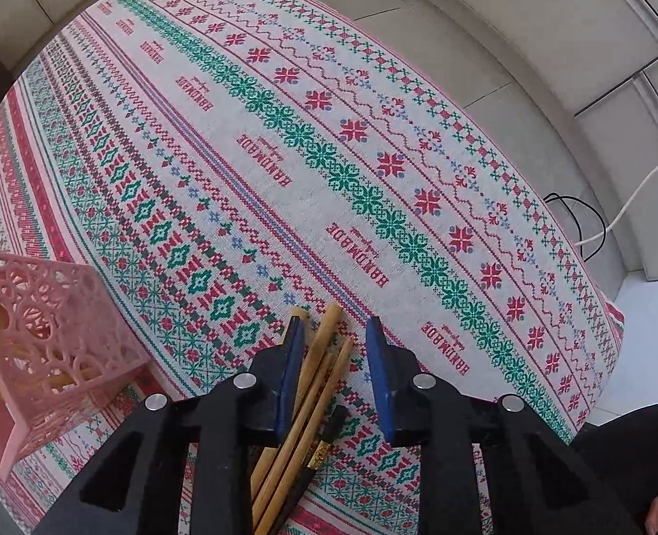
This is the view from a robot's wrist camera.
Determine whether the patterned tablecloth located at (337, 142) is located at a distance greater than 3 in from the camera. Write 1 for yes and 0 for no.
1
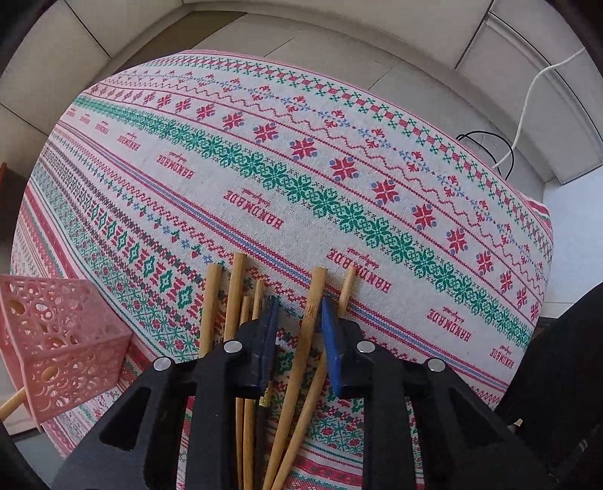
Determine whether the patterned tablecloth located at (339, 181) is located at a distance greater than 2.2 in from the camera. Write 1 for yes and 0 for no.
1
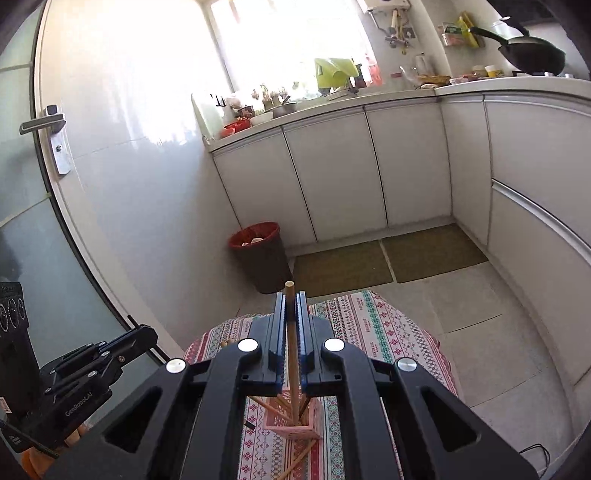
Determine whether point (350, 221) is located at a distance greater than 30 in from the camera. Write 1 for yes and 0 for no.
1
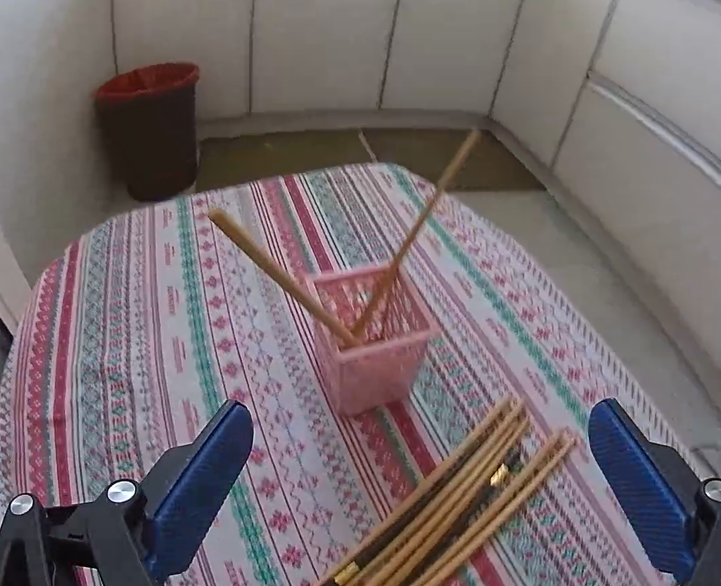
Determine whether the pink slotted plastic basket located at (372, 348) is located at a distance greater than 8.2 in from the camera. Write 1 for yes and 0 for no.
1
